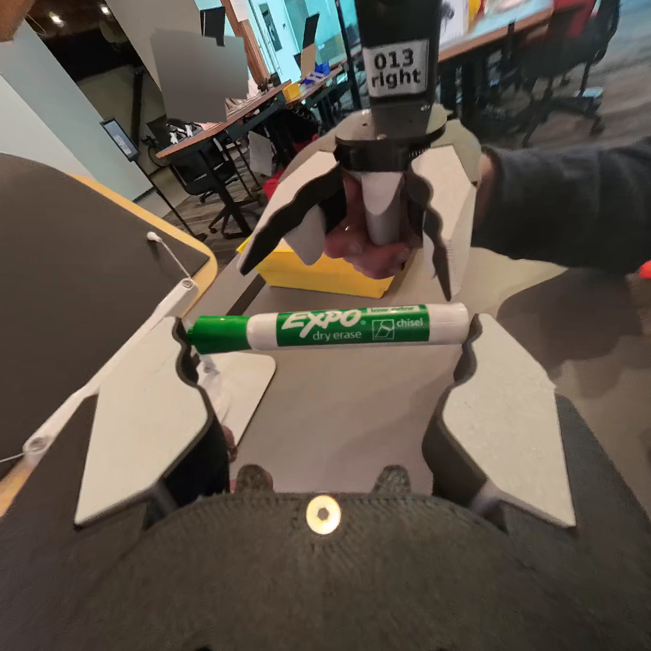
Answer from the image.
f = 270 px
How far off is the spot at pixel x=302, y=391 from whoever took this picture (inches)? 15.0 inches
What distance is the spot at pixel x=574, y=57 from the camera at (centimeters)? 154.2 centimeters
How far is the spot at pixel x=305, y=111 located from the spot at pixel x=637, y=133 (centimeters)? 261.9 centimeters
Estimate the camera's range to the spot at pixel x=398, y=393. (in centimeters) 32.8 centimeters
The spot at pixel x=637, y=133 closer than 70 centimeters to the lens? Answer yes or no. no
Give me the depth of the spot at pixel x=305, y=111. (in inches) 111.4 inches
